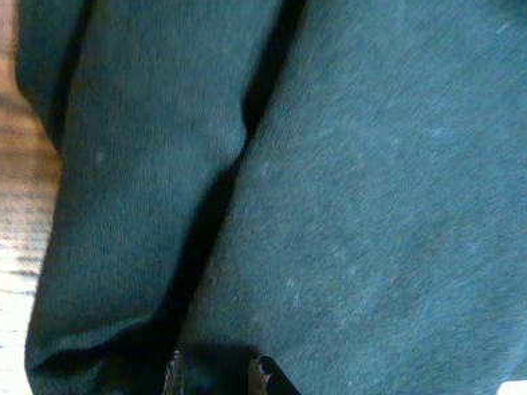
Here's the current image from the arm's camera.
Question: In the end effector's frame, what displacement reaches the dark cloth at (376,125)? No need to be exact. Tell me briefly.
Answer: Travel 4cm to the right, 5cm up and 3cm forward.

